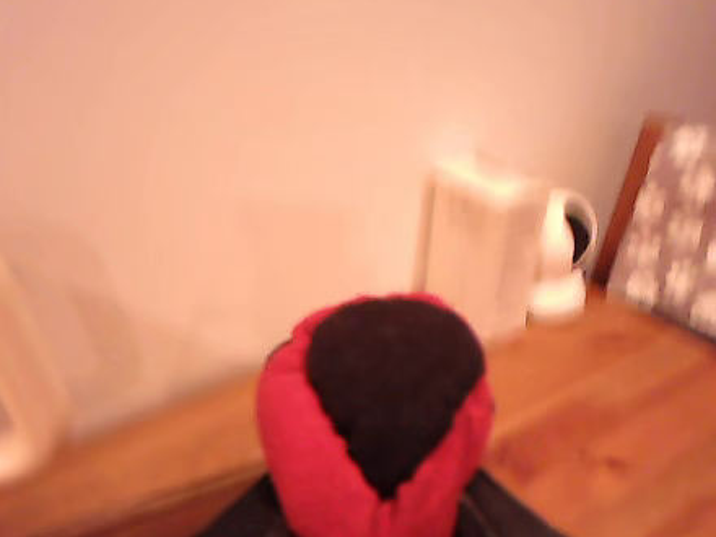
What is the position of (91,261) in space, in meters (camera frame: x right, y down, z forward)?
(-0.182, -0.005, 0.500)

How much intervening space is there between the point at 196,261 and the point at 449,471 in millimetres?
479

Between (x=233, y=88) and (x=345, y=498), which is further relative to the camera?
(x=233, y=88)

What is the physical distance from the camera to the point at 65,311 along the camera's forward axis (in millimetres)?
506

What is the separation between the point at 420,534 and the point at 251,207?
484 mm

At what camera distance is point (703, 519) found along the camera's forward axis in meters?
0.508

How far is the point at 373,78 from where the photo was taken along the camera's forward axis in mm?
573

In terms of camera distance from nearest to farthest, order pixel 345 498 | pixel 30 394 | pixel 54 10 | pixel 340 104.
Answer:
1. pixel 345 498
2. pixel 30 394
3. pixel 54 10
4. pixel 340 104

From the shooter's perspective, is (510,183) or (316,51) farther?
(510,183)

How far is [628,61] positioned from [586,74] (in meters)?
0.063

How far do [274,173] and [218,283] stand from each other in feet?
0.320

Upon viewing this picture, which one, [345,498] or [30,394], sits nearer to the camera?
[345,498]

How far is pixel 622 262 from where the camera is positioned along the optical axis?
2.487 feet

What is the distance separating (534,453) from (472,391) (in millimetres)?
494

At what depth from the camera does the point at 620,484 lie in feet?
1.753

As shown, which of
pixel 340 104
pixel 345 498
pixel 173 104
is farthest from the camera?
pixel 340 104

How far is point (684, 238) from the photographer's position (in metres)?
0.713

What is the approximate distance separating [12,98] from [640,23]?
585 millimetres

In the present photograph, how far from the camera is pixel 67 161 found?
45.8 cm

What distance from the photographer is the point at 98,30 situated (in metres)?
0.434

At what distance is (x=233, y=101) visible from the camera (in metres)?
0.509

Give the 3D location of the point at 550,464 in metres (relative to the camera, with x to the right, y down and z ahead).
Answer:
(0.144, 0.147, 0.549)

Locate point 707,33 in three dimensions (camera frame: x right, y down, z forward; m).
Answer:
(0.375, -0.253, 0.813)
